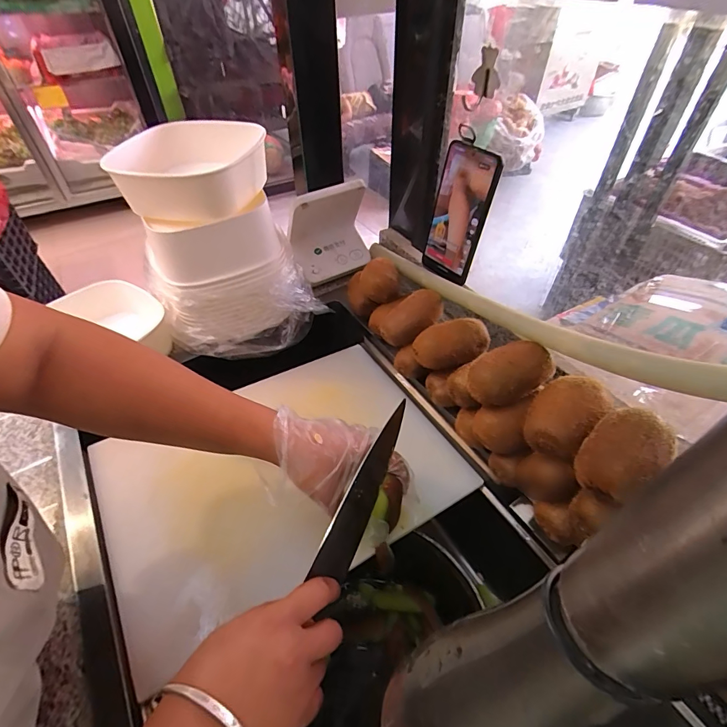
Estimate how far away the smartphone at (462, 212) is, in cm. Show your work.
Edge pixels: (480, 147), (437, 275)
Physical size across the line of sight ≈ 16.8 cm
Size in pixels = √((480 - 437)² + (275 - 147)²) = 135 px
Focal length ≈ 410 px
Distance = focal length × physical size / size in pixels = 410 × 16.8 / 135 = 51.0 cm
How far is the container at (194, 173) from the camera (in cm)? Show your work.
Edge pixels: (100, 167), (266, 167)
Physical size across the line of sight ≈ 20.2 cm
Size in pixels = 266 - 100 = 166 px
Distance = focal length × physical size / size in pixels = 410 × 20.2 / 166 = 49.9 cm
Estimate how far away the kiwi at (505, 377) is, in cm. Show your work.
Edge pixels: (469, 393), (549, 352)
Physical size across the line of sight ≈ 8.2 cm
Size in pixels = √((549 - 469)² + (393 - 352)²) = 90 px
Distance = focal length × physical size / size in pixels = 410 × 8.2 / 90 = 37.4 cm
